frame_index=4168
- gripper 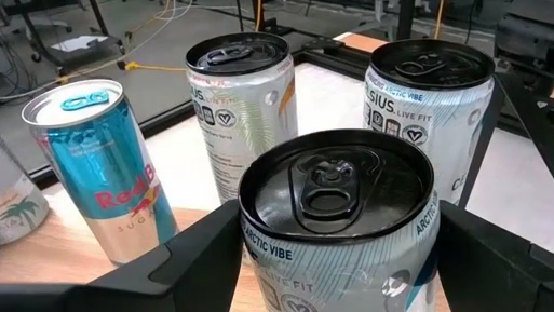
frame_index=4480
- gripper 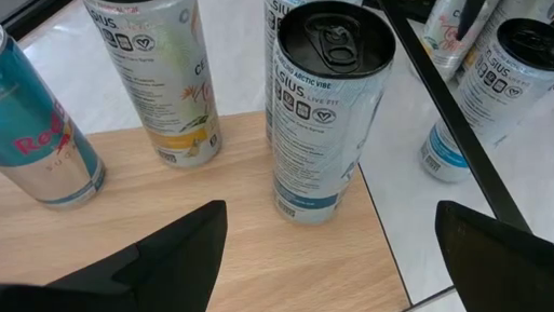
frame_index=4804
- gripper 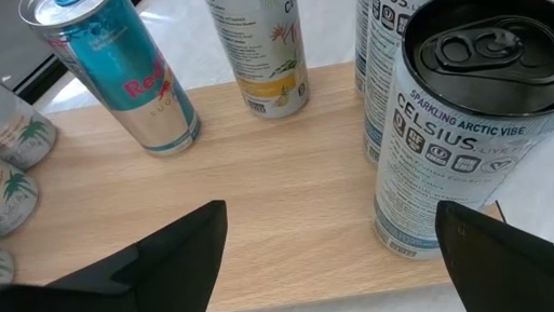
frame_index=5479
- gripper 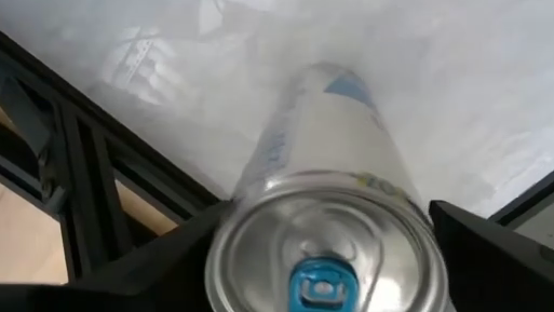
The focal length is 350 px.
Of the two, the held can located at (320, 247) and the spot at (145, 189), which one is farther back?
the spot at (145, 189)
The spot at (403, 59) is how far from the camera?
0.18 m
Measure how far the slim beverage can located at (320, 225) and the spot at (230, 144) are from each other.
0.14 m
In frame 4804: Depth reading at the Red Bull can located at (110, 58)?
0.20 m
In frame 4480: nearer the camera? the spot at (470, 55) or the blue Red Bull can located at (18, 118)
the blue Red Bull can located at (18, 118)
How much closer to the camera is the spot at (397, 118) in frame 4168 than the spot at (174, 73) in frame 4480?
0.06 m
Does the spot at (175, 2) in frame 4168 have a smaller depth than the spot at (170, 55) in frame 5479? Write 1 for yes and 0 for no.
0
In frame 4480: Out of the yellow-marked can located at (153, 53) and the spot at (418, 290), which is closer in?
the yellow-marked can located at (153, 53)
